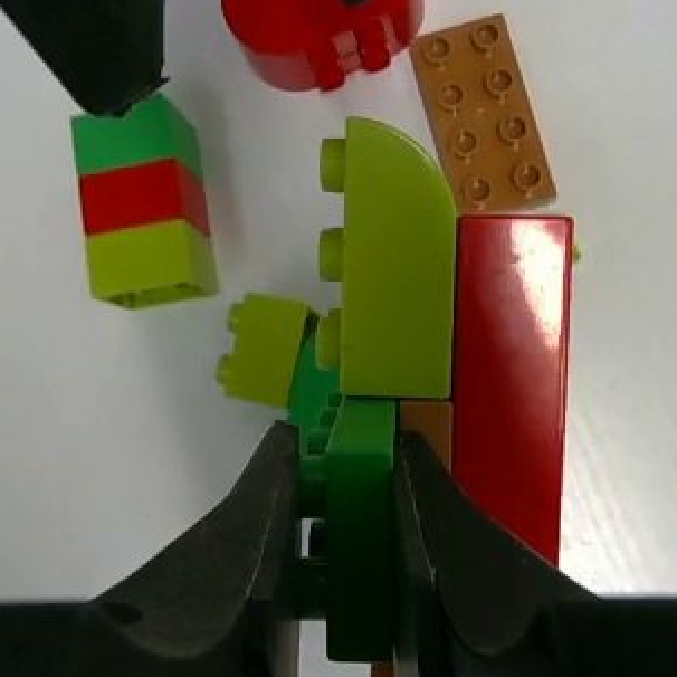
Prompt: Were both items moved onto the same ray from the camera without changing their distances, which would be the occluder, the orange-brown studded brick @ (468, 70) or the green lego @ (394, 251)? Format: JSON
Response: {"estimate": "the green lego"}

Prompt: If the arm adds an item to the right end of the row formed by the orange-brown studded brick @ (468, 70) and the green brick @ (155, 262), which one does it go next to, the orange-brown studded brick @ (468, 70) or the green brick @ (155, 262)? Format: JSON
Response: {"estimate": "the orange-brown studded brick"}

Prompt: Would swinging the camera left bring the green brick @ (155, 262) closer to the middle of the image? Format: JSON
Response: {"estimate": "yes"}

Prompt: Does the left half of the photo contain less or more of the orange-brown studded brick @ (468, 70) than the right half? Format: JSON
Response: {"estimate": "less"}

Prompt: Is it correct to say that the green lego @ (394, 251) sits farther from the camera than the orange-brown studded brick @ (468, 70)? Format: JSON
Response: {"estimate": "no"}

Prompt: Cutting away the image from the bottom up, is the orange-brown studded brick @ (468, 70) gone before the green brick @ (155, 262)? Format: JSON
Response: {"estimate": "no"}

